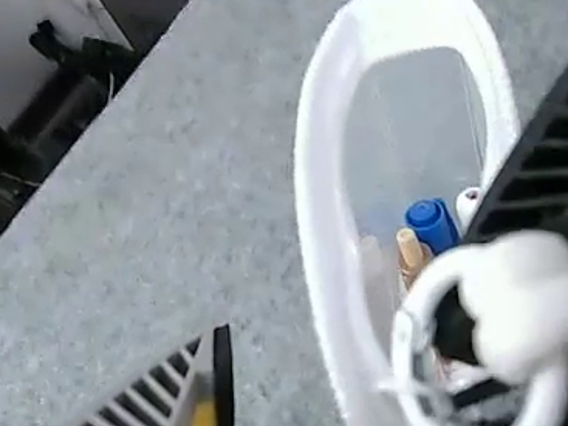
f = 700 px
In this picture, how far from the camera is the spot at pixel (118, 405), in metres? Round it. 0.10
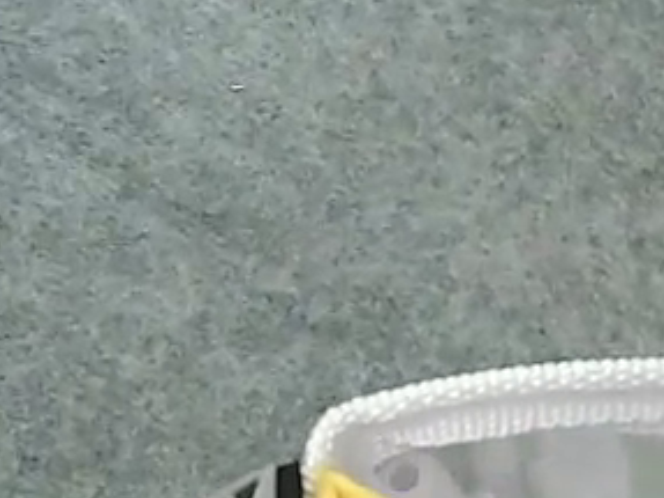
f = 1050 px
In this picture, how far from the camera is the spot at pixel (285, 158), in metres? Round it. 0.35
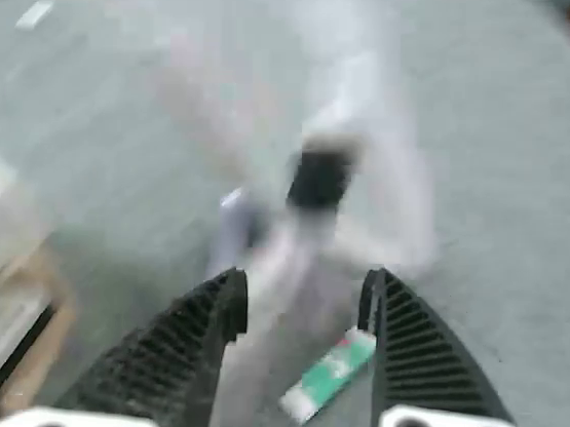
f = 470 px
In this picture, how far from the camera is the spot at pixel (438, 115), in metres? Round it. 0.36
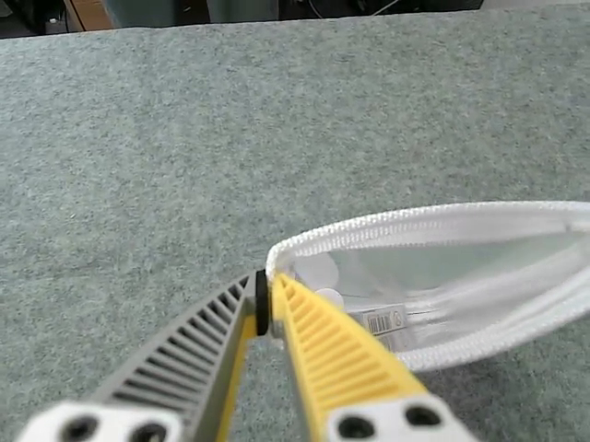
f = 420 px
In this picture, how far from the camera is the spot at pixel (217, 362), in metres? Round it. 0.09
